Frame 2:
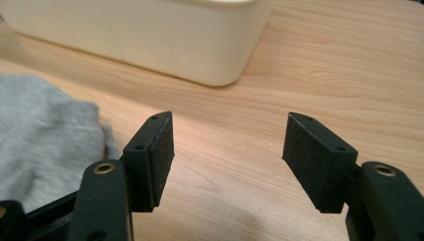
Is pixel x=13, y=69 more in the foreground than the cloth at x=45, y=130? no
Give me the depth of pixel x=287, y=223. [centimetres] 12.2
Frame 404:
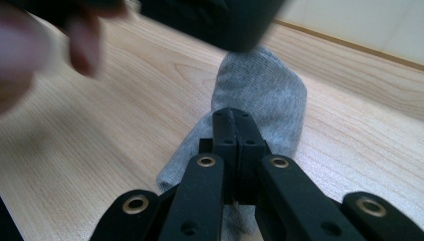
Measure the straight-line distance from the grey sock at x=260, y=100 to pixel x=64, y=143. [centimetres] 13.1
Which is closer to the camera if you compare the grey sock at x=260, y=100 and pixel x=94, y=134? grey sock at x=260, y=100
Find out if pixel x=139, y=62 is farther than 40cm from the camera no
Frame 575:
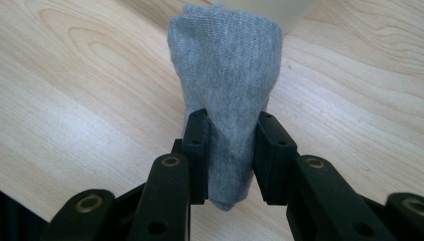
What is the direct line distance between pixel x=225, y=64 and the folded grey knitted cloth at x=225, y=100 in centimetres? 1.5
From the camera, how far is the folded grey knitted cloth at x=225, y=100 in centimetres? 8.8
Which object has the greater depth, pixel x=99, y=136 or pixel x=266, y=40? pixel x=99, y=136
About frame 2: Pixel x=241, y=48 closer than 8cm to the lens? no
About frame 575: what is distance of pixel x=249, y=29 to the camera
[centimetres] 8.0
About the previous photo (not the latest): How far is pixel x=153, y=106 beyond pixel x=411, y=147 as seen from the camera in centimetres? 3.9
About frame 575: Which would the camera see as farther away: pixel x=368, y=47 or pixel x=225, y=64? pixel x=368, y=47
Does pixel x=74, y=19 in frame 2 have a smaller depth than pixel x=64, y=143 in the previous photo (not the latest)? no
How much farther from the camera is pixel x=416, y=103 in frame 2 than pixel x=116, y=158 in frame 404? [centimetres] 6.3
